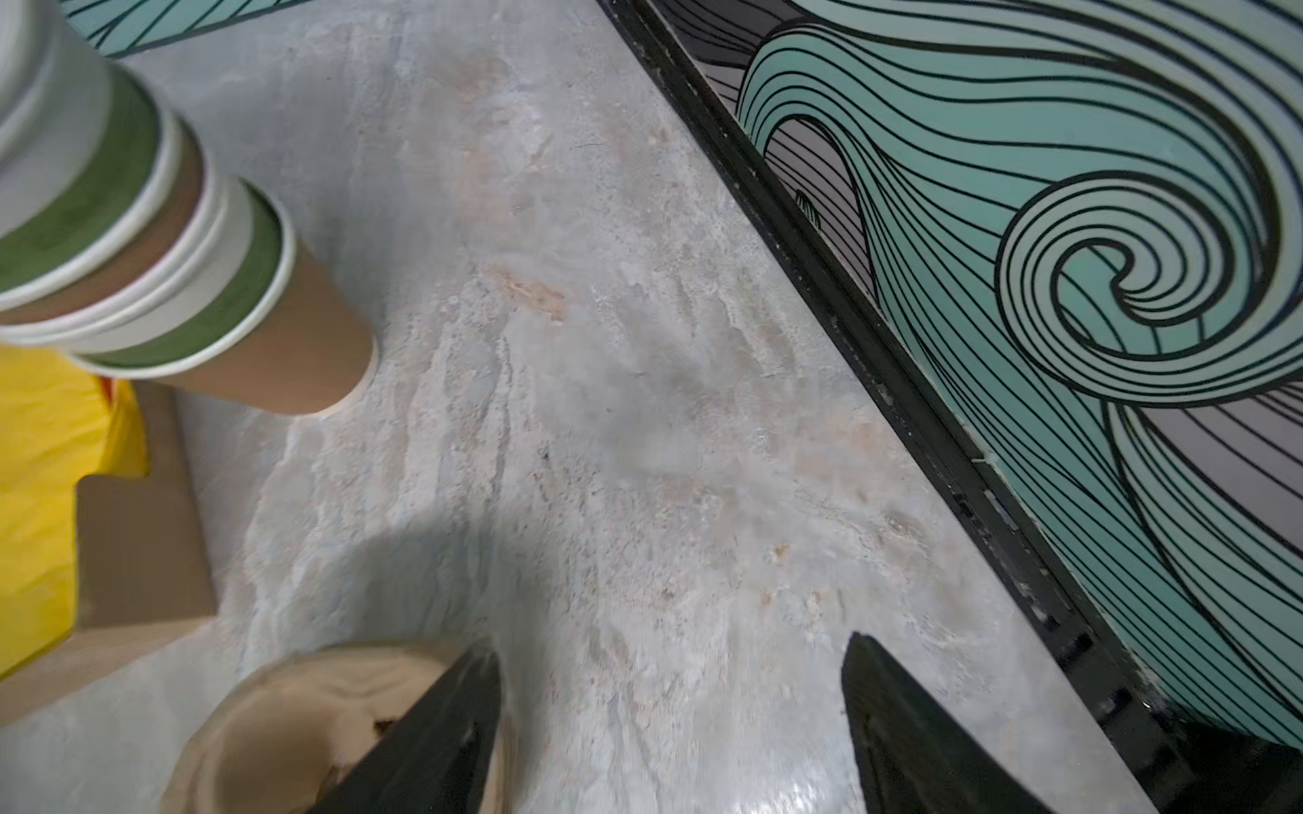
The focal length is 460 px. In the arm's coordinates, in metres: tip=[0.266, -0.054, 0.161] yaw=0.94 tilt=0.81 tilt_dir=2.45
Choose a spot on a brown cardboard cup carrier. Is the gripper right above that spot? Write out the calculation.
Brown cardboard cup carrier: pixel (296, 726)
Going straight down, the gripper lands at: (648, 611)
Gap right in the picture ≈ -0.133 m
Gap up in the picture ≈ -0.033 m
Picture right, in the arm's axes = (cos(yaw), sin(yaw)) = (cos(0.94), sin(0.94)) = (0.590, 0.808)
Picture up, in the arm's axes = (-sin(yaw), cos(yaw)) = (-0.808, 0.590)
Move = gap right × picture right + gap up × picture up = -0.133 × (0.590, 0.808) + (-0.033) × (-0.808, 0.590) = (-0.052, -0.127) m
Target = tip + move = (0.266, -0.054) + (-0.052, -0.127) = (0.214, -0.181) m
Length of the move = √((-0.052)² + (-0.127)²) = 0.137 m
Lined up (within 0.02 m)? 0.137 ≥ 0.02, so no
